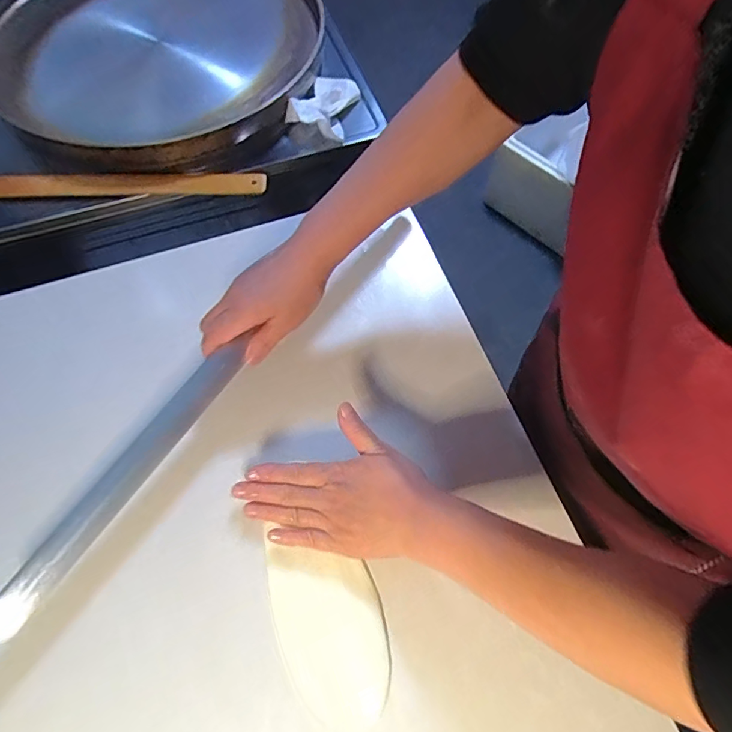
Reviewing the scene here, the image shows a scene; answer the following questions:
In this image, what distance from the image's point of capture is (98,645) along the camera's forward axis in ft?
1.390

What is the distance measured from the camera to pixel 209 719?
16.21 inches

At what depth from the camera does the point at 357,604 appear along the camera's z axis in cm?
42.4

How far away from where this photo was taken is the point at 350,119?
0.822m

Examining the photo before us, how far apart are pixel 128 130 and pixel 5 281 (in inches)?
12.96

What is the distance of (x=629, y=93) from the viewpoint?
22.2cm

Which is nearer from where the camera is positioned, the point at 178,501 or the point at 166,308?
the point at 178,501

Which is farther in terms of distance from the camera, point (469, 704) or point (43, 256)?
point (43, 256)

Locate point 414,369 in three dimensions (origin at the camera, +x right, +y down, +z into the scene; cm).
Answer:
(5.4, 0.3, 51.6)

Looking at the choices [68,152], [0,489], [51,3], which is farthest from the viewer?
[51,3]

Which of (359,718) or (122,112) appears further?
(122,112)

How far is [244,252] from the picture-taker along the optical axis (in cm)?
62.4

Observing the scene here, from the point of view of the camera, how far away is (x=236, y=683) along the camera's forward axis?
1.369 ft

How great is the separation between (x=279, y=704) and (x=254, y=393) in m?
0.279

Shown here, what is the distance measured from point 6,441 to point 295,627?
0.422 meters

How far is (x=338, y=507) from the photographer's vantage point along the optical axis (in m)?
0.415

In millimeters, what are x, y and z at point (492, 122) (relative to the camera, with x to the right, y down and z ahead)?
(107, -206, 394)

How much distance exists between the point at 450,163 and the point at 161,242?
0.586 meters

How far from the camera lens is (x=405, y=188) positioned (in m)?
0.414

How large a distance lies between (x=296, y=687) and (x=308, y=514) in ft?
0.472

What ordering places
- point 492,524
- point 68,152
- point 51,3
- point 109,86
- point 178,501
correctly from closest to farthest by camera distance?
1. point 492,524
2. point 178,501
3. point 68,152
4. point 109,86
5. point 51,3

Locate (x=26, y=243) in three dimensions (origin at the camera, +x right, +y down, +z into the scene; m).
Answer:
(-0.507, -0.184, 0.725)

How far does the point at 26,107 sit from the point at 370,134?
53.3 cm
